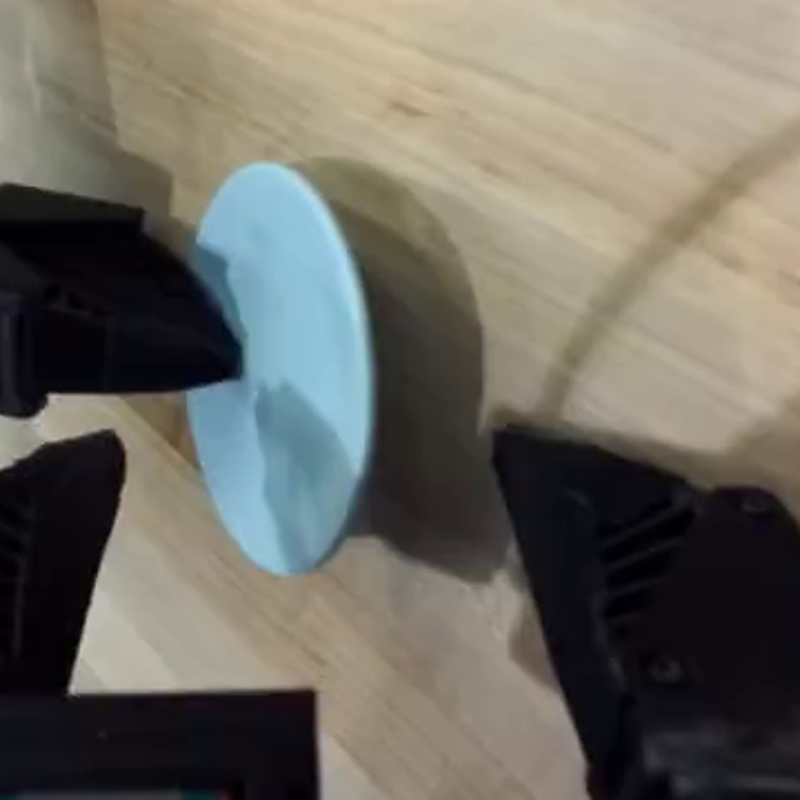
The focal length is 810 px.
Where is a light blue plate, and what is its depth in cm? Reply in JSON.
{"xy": [281, 423], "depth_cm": 23.0}
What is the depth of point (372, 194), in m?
0.22
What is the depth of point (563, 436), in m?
0.20
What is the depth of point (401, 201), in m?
0.22
